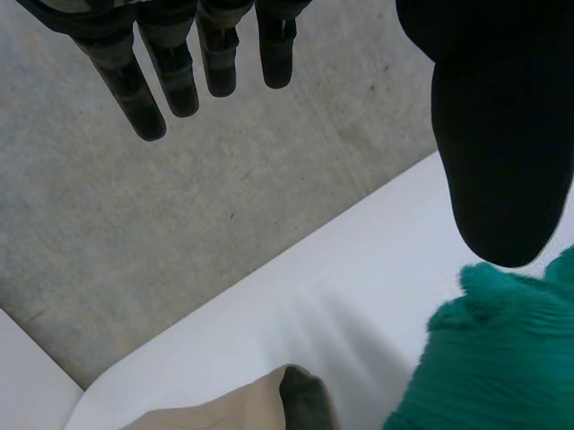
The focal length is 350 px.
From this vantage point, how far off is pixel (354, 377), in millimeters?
roughly 265 millimeters
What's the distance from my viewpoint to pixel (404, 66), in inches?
roughly 22.9 inches
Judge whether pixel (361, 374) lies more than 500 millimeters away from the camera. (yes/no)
no
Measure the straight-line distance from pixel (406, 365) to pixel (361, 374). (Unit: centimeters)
roughly 3.5 centimeters
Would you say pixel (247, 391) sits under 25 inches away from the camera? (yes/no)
yes
